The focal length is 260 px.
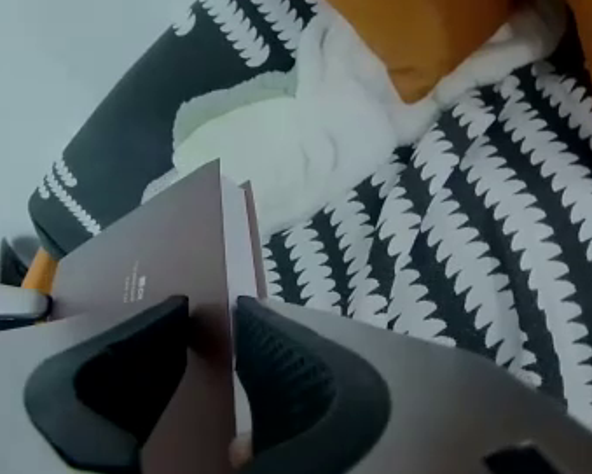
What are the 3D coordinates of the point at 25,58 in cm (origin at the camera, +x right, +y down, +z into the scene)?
(-55.7, -35.5, 27.7)

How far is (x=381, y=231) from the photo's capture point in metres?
0.27

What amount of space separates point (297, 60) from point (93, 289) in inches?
15.90

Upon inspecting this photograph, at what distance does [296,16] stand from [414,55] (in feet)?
0.69

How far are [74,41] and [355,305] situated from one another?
65.1 cm

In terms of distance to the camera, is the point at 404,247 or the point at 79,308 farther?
the point at 404,247

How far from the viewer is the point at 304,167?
0.35 m

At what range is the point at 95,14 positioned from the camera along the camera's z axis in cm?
27.9

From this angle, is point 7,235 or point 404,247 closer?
point 404,247

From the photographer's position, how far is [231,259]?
4.76 inches

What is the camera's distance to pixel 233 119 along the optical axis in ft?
1.25

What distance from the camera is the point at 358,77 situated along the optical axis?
31.8cm

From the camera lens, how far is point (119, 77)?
1.278 feet

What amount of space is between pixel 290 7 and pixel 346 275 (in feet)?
1.30

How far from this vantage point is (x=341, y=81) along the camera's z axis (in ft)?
1.08

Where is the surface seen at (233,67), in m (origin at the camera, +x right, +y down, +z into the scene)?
(-0.092, -0.281, 0.373)

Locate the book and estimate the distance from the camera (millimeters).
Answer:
[163,264], 125 millimeters
